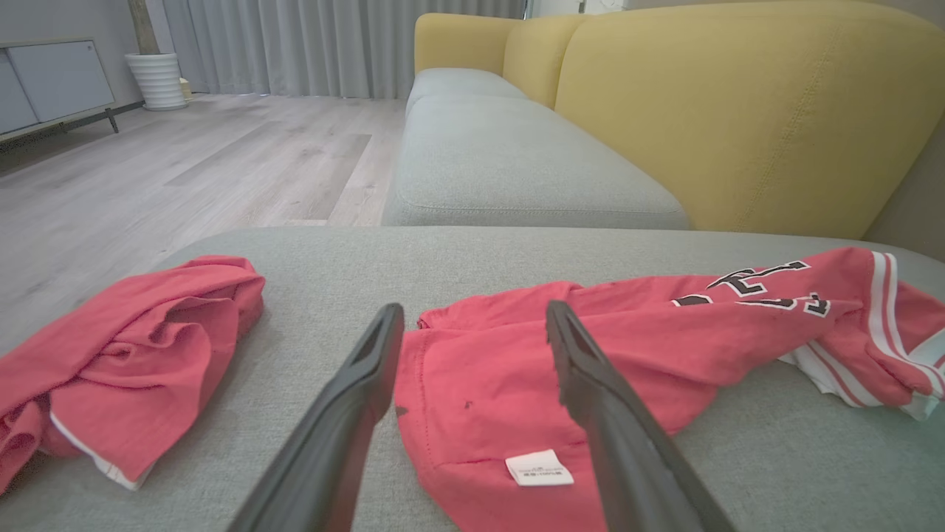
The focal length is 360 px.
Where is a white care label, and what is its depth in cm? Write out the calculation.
Pixel: (536, 470)
Endpoints: (508, 470), (564, 466)
Size in the image = sqrt((564 - 508)**2 + (470 - 466)**2) = 56 px
True size ~ 2.8 cm
Depth = focal length * true size / size in the image = 360 * 2.8 / 56 = 18.0 cm
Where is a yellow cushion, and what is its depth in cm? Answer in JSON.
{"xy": [769, 102], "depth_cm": 55.6}
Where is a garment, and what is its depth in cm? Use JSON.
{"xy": [109, 379], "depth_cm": 19.1}
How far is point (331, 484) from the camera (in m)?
0.059
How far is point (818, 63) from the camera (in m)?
0.500
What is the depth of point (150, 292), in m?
0.229
